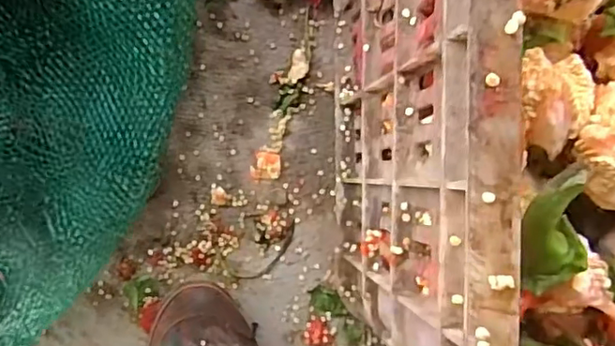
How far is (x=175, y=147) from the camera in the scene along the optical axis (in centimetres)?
46.2

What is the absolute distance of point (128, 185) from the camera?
1.417 feet

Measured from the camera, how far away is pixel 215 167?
1.527 feet

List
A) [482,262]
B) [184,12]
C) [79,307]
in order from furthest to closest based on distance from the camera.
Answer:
[79,307], [184,12], [482,262]

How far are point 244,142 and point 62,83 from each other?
15.2 cm

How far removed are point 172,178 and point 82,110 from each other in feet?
0.293

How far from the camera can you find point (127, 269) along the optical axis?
454 mm

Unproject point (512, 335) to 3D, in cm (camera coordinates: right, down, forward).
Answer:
(6.9, 5.5, 19.8)

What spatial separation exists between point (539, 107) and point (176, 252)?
308 mm

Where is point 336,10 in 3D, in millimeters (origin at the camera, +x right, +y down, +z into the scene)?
(20, -130, 467)

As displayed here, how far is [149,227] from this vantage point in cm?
45.9

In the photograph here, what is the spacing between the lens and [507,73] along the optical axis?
200mm

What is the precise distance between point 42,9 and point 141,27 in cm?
8.6

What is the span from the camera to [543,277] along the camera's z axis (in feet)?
0.795

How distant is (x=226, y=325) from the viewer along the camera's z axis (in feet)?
1.397

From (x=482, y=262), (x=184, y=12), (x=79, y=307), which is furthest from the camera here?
(x=79, y=307)

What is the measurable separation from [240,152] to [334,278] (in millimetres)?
130

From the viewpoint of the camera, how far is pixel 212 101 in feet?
1.533

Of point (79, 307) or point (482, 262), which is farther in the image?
point (79, 307)

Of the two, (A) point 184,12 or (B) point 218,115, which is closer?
(A) point 184,12

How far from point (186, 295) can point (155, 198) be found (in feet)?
0.291

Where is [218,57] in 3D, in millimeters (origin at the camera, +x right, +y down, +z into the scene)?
(-75, -95, 469)

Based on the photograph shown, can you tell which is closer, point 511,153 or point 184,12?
point 511,153
